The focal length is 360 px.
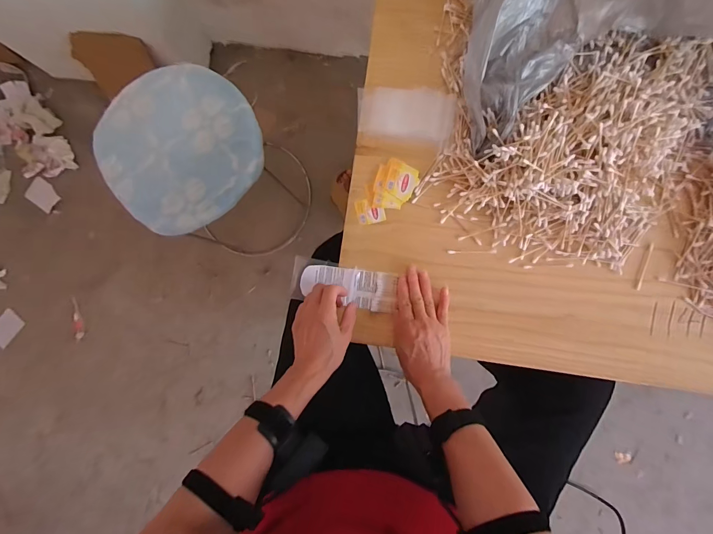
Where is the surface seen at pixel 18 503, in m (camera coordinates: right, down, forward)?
(-1.005, 0.703, 1.081)

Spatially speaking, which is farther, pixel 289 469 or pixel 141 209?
pixel 141 209

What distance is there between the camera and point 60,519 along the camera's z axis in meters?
1.05

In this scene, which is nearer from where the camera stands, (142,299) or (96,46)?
(96,46)

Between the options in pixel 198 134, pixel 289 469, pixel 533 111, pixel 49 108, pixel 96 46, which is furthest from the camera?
pixel 49 108

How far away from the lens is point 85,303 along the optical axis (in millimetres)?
1092

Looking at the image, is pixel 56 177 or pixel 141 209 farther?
pixel 56 177

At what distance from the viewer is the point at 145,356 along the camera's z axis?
109.1cm

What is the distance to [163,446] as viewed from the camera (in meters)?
1.09

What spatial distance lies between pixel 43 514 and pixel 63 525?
0.07 meters

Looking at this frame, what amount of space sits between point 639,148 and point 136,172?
2.600ft

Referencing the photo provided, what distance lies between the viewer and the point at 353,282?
55.3 cm

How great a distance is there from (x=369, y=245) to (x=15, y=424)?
51.02 inches

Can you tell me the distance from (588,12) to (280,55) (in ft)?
2.76

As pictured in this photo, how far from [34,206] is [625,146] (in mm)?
1460

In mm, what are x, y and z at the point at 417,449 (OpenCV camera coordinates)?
(74, 222, 442)

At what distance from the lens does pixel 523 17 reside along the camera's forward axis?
454 mm

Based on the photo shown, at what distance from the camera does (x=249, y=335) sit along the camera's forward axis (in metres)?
1.08

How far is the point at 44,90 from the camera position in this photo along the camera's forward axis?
1.07 metres

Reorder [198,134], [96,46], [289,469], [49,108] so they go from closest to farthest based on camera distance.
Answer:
[289,469] < [198,134] < [96,46] < [49,108]

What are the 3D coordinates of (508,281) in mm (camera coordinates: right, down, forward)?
(223, 21, 534)

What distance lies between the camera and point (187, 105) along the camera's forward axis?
0.67 meters

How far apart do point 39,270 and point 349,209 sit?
42.88 inches
